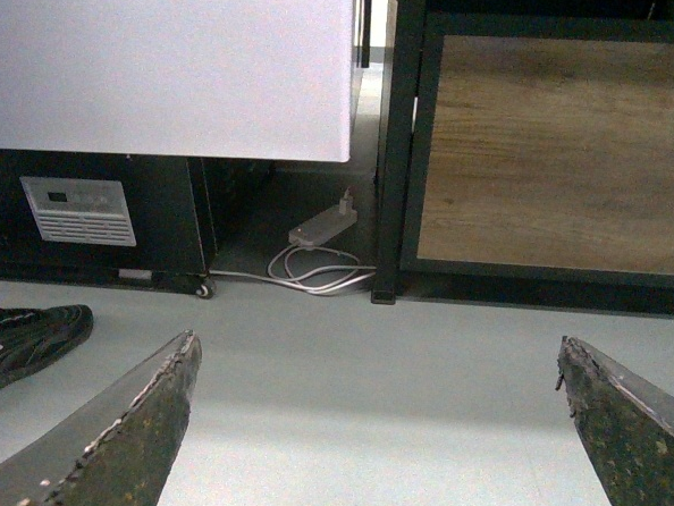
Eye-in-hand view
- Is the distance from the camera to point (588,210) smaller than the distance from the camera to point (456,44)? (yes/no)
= no
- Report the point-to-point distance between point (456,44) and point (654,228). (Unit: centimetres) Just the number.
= 51.5
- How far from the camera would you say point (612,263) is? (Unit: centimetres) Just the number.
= 88.6
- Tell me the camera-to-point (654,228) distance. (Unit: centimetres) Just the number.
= 84.4
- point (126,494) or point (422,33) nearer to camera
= point (126,494)
